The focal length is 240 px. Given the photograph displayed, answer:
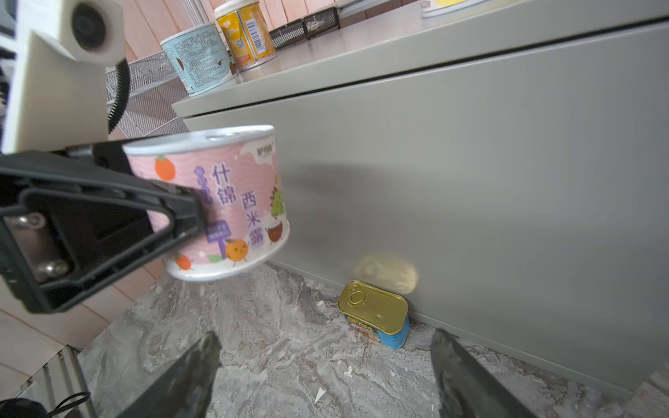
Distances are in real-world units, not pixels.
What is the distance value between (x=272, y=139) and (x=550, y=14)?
0.146m

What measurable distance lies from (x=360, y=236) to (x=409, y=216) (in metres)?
0.083

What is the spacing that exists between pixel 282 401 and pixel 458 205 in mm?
341

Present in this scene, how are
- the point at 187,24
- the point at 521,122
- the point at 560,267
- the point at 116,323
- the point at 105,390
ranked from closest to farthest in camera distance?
the point at 521,122 → the point at 560,267 → the point at 105,390 → the point at 116,323 → the point at 187,24

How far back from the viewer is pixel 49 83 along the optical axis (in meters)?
0.107

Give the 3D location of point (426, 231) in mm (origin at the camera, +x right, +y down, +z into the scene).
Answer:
(94, 22, 254)

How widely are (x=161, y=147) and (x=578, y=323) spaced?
0.340m

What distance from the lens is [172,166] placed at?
0.316 feet

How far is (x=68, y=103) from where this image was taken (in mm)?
115

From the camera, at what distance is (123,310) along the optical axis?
643 millimetres

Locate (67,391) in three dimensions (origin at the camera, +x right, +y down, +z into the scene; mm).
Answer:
(-531, 341, 460)

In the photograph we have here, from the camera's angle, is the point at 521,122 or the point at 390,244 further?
the point at 390,244

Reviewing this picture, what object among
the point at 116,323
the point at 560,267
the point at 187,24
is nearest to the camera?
the point at 560,267

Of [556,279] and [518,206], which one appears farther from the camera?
[556,279]

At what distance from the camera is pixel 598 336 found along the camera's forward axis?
0.755 feet

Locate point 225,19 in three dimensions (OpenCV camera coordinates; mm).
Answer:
(-147, -240, 317)

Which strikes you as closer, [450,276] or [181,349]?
[450,276]

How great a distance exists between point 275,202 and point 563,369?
36.0 centimetres

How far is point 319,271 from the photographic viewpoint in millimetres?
449

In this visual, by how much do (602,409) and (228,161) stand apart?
41.3 cm

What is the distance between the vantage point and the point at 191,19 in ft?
2.229

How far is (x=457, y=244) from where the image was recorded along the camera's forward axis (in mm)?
243

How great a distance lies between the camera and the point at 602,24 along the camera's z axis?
0.383 ft
